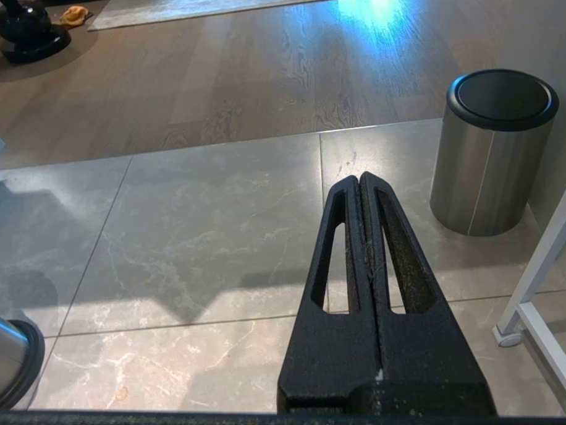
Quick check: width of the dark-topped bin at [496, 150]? 20.6cm
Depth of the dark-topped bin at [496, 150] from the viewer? 74.8cm
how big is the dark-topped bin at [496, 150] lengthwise 36.7cm
